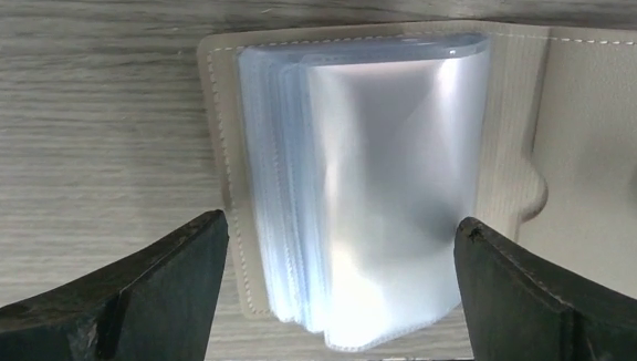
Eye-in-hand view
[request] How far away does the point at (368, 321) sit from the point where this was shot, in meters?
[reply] ~0.151 m
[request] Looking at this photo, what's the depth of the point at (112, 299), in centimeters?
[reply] ~8.5 cm
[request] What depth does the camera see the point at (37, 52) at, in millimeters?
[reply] ~139 mm
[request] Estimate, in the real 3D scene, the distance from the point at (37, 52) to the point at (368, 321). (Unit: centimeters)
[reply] ~12.6 cm
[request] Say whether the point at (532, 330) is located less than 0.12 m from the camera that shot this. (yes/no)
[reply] yes
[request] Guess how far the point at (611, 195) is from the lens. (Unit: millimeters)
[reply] ~137 mm
